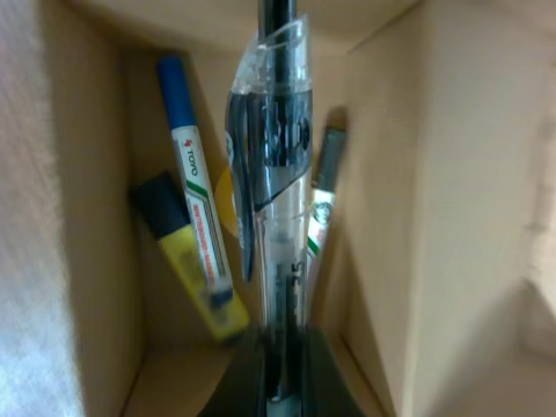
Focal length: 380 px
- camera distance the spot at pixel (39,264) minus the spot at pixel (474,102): 7 cm
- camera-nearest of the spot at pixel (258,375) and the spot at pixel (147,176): The spot at pixel (258,375)
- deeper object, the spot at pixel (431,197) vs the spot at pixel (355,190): The spot at pixel (355,190)
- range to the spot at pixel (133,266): 22 cm
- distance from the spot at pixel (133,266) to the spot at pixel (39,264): 6 cm
